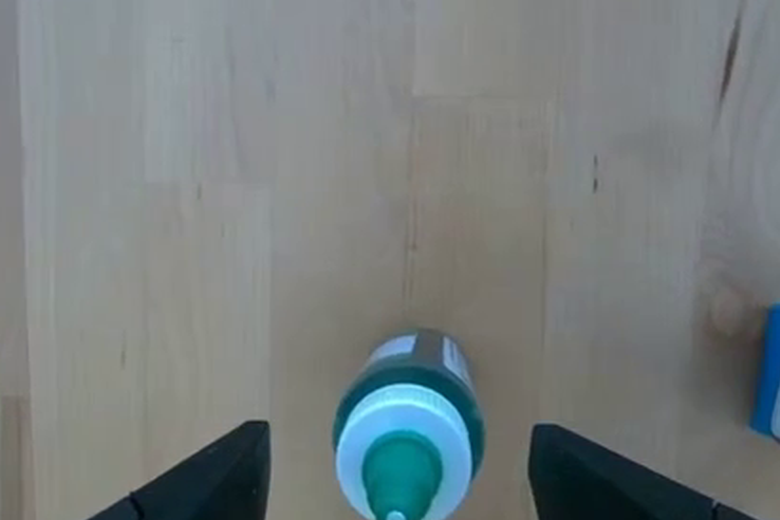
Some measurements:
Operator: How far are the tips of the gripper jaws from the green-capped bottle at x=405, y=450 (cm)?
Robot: 0.5 cm
